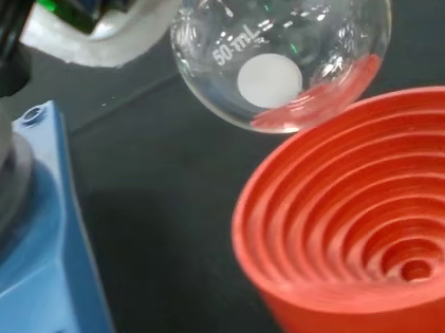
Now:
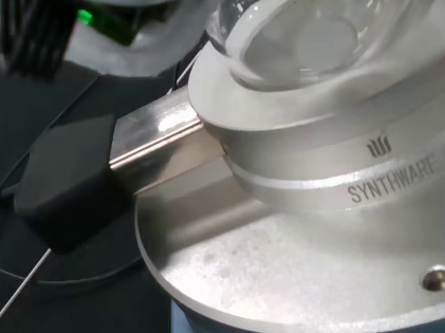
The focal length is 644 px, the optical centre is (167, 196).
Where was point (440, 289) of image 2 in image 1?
out of view
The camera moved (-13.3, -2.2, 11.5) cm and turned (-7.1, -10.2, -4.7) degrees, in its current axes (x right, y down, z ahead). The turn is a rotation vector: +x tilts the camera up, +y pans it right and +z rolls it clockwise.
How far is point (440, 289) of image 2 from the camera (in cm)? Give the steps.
Match in image 1: out of view, so can't triangulate
Estimated depth ≈ 12.6 cm
